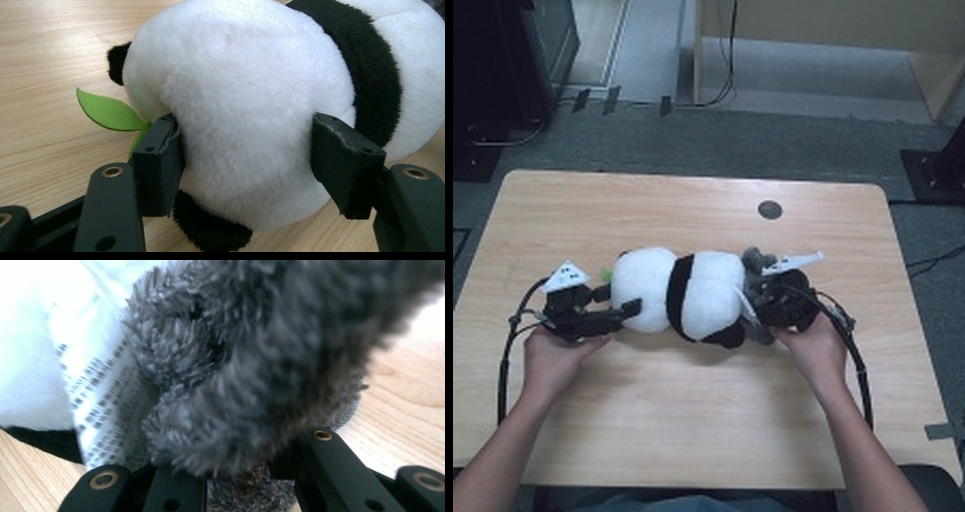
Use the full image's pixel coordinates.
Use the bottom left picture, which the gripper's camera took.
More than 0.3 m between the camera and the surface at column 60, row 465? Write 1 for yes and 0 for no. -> 0
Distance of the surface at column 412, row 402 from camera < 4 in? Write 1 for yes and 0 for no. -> 0
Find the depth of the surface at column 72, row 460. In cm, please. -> 14.6 cm
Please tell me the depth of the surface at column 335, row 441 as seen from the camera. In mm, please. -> 72 mm
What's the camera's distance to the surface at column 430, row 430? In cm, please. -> 12.9 cm
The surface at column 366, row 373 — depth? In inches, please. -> 5.7 in
